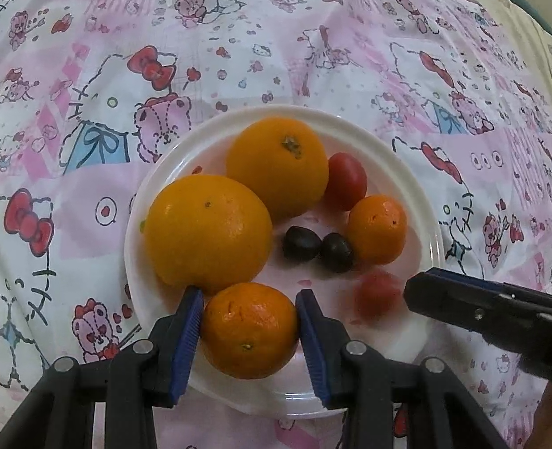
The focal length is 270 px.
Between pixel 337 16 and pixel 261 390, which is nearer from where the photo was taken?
pixel 261 390

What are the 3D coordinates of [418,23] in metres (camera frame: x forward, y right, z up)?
(0.272, 0.212, 0.282)

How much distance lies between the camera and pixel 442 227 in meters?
0.18

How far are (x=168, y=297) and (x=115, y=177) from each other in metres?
0.09

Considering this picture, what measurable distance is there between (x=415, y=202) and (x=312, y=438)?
17.5 centimetres

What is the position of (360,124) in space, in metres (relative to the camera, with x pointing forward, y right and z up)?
(0.208, 0.071, 0.081)

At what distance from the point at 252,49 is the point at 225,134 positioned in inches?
3.73

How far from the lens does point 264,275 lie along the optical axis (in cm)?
16.5

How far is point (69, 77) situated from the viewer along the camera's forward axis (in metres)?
0.17

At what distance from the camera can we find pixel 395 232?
15.2cm

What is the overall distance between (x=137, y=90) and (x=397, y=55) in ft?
0.94

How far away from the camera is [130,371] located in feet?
0.20

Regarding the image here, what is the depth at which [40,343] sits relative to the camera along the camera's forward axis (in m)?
0.11

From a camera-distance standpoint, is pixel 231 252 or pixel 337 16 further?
pixel 337 16

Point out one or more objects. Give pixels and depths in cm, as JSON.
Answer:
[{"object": "tablecloth", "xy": [69, 88], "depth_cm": 16.3}, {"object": "plate", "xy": [419, 203], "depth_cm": 17.7}, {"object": "oranges", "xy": [208, 230], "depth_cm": 11.7}]

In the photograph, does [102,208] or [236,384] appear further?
[102,208]

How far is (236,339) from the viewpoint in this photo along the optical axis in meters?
0.10

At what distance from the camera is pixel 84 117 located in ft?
0.52
